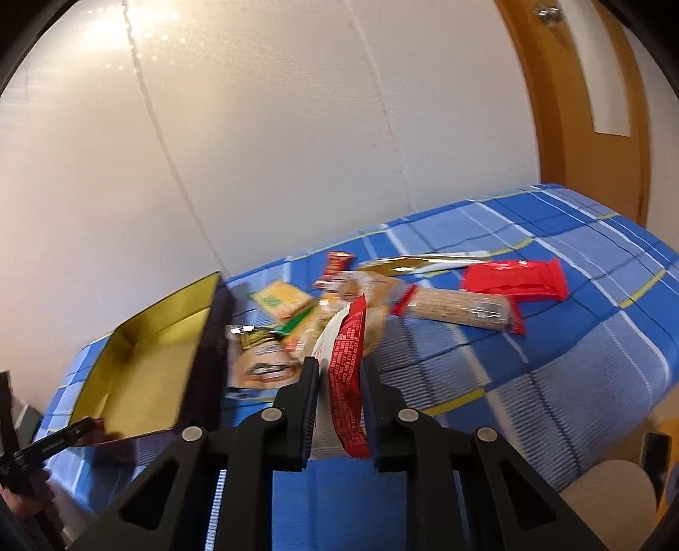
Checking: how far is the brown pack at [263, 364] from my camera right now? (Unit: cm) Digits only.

20.5

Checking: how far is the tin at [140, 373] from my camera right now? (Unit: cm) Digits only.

31.0

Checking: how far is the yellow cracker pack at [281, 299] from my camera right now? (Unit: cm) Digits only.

31.1

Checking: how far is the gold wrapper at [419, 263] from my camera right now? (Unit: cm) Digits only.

29.4

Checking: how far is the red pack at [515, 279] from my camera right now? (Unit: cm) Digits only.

21.4

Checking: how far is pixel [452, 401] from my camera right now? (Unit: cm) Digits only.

16.3

